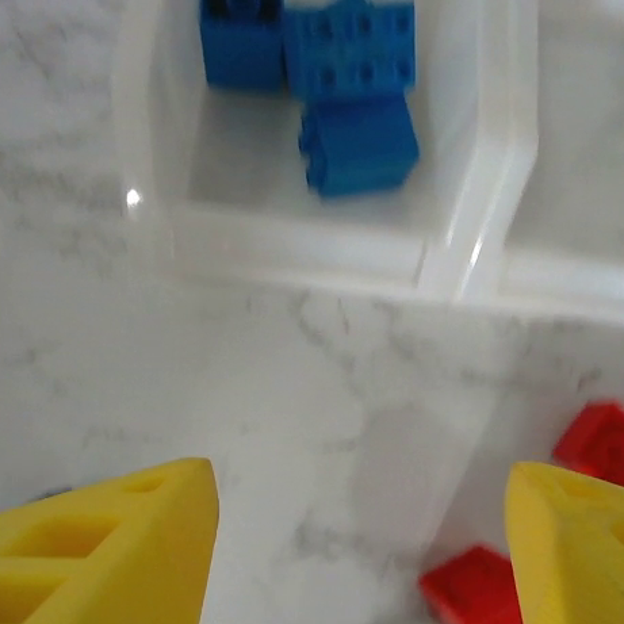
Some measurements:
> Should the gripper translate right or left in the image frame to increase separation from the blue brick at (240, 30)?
Right
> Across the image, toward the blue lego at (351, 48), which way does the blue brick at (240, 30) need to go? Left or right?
Right
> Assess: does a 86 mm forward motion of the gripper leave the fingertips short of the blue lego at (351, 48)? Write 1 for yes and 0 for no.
1
